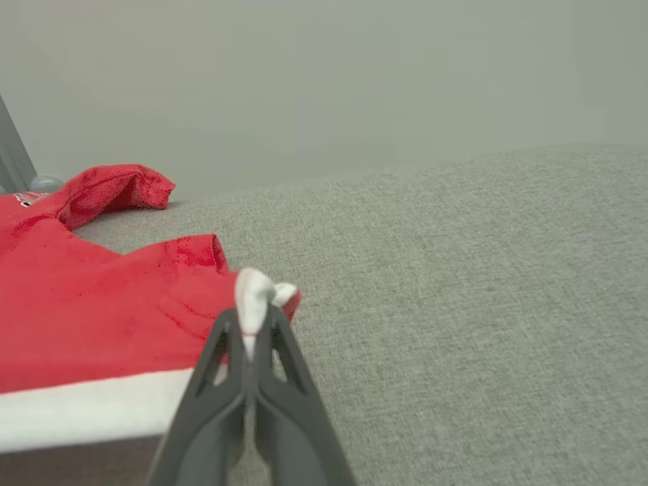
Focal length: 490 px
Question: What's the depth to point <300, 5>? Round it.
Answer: 48 centimetres.

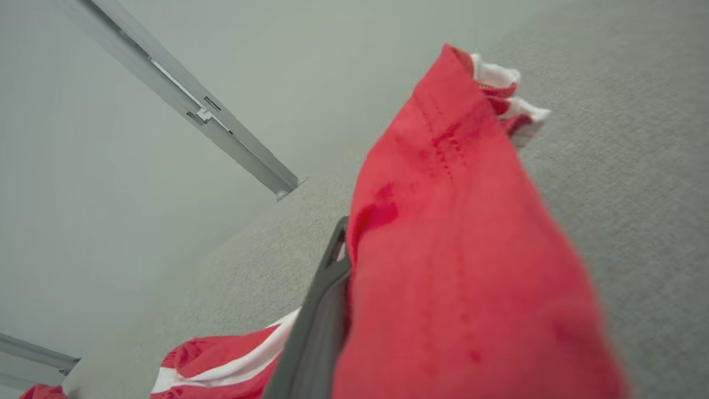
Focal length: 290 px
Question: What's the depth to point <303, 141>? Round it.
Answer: 66 centimetres.

